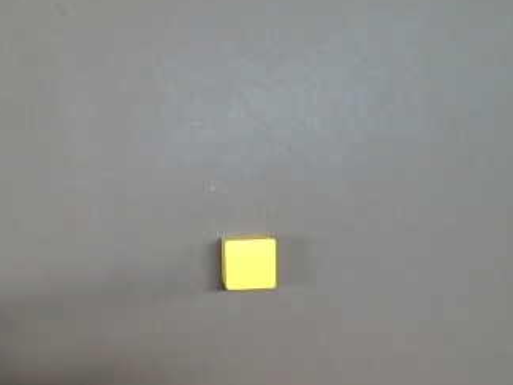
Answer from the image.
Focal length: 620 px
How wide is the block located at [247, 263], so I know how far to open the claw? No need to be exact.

~6 cm.

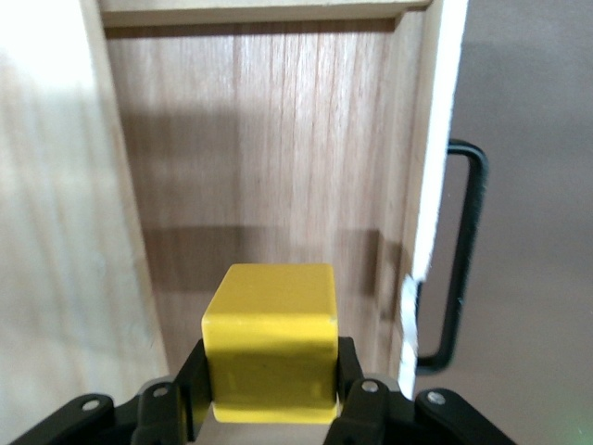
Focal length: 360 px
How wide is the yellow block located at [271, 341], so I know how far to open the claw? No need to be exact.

~5 cm.

